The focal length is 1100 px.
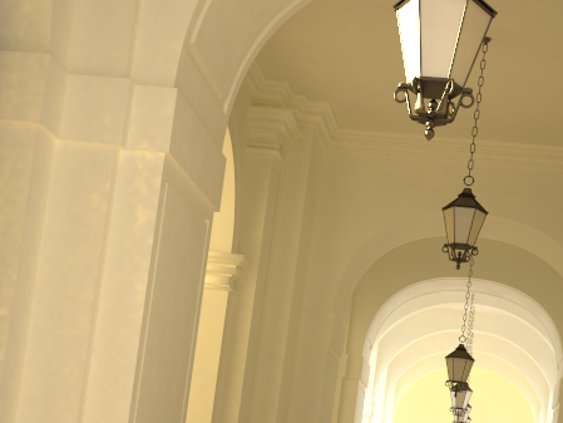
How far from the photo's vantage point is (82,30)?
7541mm

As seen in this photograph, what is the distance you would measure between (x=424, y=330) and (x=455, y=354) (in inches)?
437

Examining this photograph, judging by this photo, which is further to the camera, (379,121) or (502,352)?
(502,352)

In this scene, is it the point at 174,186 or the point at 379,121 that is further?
the point at 379,121

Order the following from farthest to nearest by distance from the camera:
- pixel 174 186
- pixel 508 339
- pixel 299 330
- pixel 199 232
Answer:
1. pixel 508 339
2. pixel 299 330
3. pixel 199 232
4. pixel 174 186

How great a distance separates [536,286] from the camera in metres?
19.6

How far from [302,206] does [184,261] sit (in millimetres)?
7076

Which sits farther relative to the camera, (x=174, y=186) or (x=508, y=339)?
(x=508, y=339)

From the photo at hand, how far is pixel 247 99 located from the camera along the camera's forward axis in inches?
563

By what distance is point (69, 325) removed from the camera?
7046 mm

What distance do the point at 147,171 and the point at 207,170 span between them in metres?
0.99

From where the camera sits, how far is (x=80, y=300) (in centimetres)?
708

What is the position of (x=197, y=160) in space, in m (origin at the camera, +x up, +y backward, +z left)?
(0.34, -7.98, 0.59)

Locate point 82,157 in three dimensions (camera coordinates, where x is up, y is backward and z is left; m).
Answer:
(0.33, -7.32, 1.28)

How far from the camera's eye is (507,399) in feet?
133

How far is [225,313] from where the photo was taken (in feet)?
44.6

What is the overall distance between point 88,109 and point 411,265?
43.8 ft

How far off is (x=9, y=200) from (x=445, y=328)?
22745 millimetres

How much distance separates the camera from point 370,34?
1276 centimetres

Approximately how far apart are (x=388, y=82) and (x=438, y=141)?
1.98 metres

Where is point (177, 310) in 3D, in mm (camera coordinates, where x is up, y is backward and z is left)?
(-703, -7860, 741)

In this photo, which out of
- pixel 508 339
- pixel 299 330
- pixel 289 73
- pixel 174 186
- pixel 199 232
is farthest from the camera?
pixel 508 339

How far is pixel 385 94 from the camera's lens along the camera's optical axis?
570 inches
